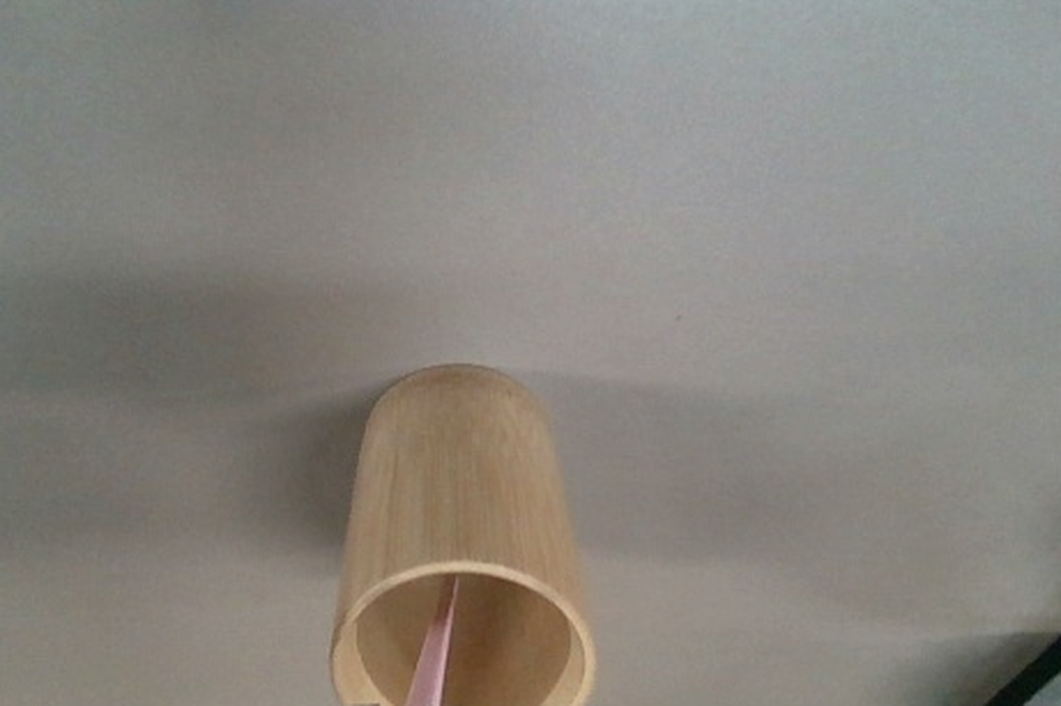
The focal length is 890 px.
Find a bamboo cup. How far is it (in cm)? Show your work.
Pixel: (461, 495)
Edges: (344, 563), (576, 563)
Size in the image = 576 - 344 = 232 px
True size ≈ 7.0 cm
Distance = focal length · true size / size in the image = 890 · 7.0 / 232 = 26.9 cm
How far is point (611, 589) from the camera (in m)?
0.409
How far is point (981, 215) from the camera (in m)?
0.319
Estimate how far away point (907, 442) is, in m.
0.369
